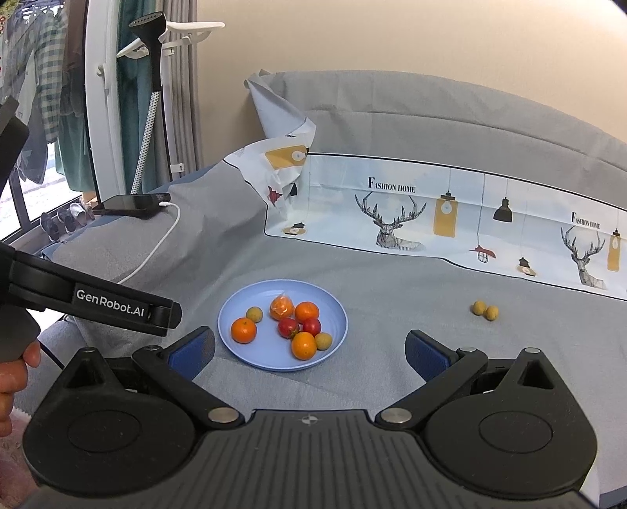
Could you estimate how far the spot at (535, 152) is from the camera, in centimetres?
Roughly 57.1 cm from the viewpoint.
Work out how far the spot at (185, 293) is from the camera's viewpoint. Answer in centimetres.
That's 47.1 cm.
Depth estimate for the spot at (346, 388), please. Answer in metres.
The camera is 0.362 m from the spot at (346, 388).
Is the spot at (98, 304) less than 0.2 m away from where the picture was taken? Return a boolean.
true
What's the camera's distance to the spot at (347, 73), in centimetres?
Roughly 68.3 cm from the viewpoint.
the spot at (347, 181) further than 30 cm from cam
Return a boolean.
true
